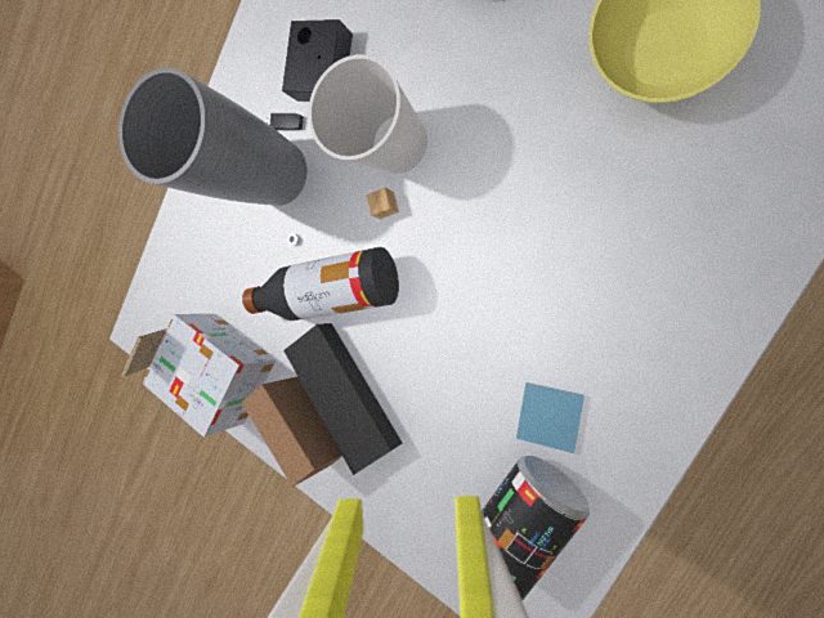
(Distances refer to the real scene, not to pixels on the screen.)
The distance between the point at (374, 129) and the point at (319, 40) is 11 centimetres.
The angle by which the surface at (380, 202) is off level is 2°.
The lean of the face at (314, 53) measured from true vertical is 89°.
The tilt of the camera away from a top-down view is 23°.
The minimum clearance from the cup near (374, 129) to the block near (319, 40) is 5 centimetres.
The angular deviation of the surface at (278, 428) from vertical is 89°.
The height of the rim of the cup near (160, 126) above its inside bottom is 16 centimetres.
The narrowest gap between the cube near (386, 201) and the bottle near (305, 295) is 4 centimetres.
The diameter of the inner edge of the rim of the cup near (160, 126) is 9 centimetres.
